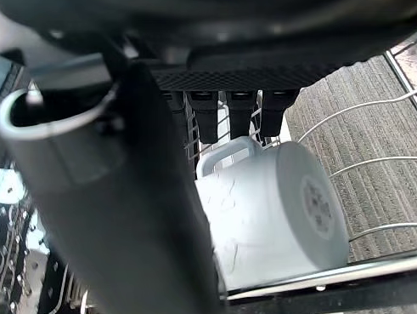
How far back from the lens is the white cup at column 271, row 224? Roughly is fine.
=> 4 inches
distance from the spot at column 317, row 111 to the spot at column 382, row 262? Roughly is fine.
=> 29 inches
The spot at column 223, row 254 and the white cup at column 271, row 224: distance? Roughly is fine.
=> 1 inch
I want to know how far the spot at column 309, row 273 is from the camera. Roughly is fine.
=> 3 inches
